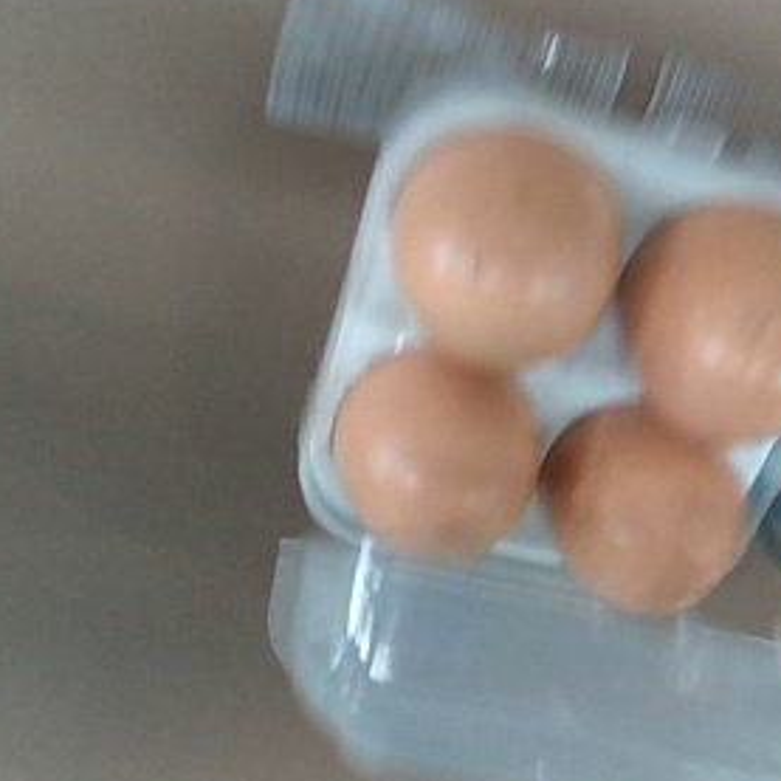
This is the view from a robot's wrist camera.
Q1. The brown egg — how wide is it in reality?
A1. For the brown egg, the width is 4.2 cm.

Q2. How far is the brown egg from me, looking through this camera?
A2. The camera is separated from the brown egg by 19.0 cm.

